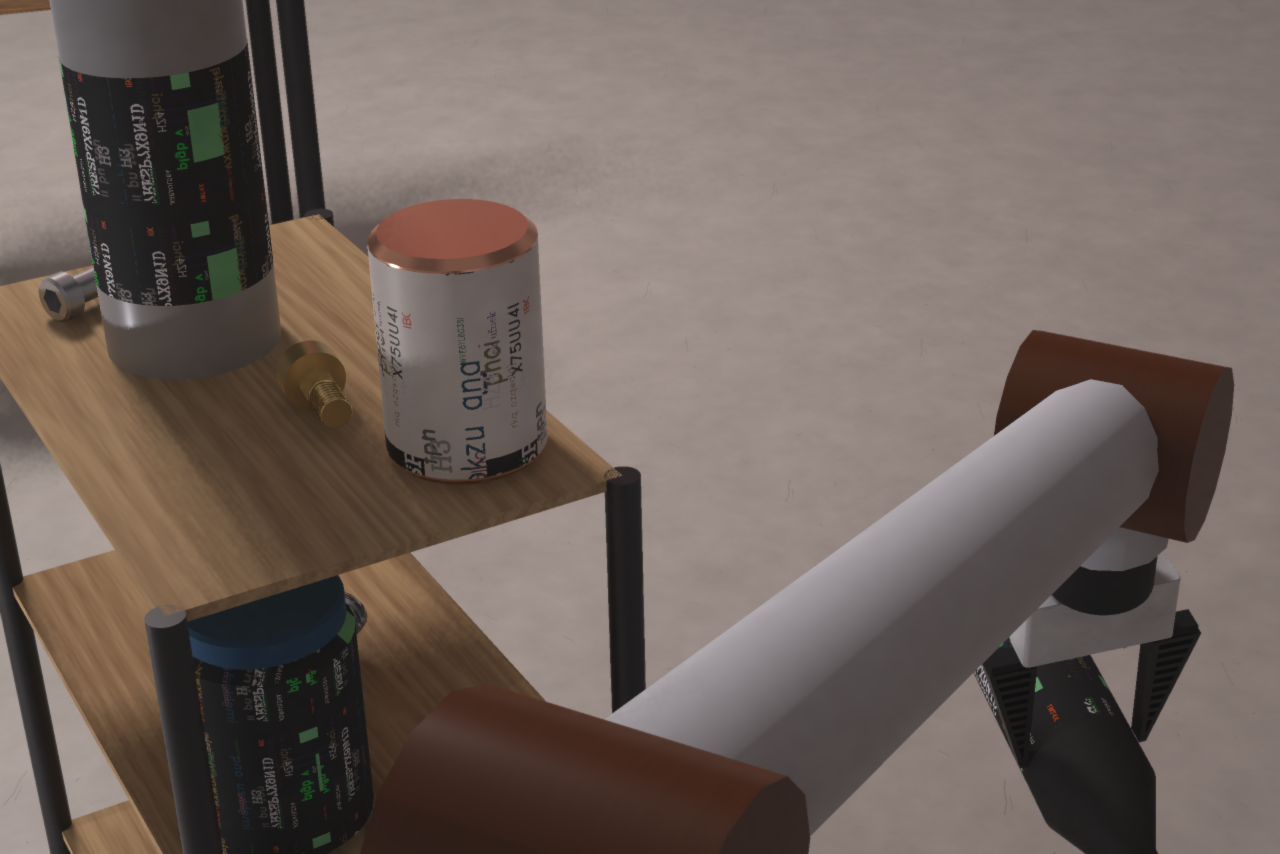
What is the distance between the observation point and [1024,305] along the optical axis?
7.626ft

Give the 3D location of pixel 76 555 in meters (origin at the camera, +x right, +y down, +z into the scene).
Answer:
(-0.529, 0.121, 1.890)

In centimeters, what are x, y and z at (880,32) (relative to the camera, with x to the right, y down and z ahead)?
(38.5, -63.1, 322.0)

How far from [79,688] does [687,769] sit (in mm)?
568

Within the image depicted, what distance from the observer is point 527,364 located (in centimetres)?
88.4

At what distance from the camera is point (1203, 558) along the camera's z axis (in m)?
1.847

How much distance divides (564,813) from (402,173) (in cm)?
219.8

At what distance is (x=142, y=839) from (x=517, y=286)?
1.832 ft

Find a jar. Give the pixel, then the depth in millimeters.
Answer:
(285, 721), 905 millimeters

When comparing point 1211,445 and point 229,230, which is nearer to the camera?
point 229,230

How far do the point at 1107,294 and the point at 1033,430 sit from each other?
1.396 meters

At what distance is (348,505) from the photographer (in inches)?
34.85

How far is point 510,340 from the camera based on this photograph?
2.857 feet

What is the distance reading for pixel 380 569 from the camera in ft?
3.856

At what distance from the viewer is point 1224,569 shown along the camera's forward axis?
1.830 metres

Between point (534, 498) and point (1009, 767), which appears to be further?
point (1009, 767)

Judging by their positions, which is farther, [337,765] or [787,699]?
[337,765]

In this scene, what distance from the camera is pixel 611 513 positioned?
0.906 metres
